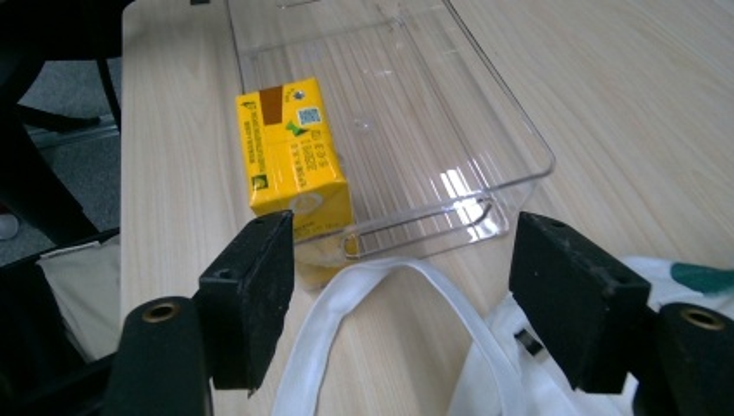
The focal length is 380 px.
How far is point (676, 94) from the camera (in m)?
0.316
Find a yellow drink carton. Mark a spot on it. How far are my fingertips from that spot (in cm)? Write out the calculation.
Where the fingertips would meet: at (396, 229), depth ≈ 11.2 cm
Yellow drink carton: at (295, 170), depth ≈ 15.7 cm
Forward = object depth - fingertip depth = 15.7 - 11.2 = 4.5 cm
Right of the fingertips ≈ -3.9 cm
Down from the fingertips ≈ -2.2 cm
Straight-line distance = √(forward² + right² + down²) = √(4.5² + (-3.9)² + (-2.2)²) = 6.3 cm
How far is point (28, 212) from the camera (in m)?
0.460
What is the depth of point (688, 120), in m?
0.302
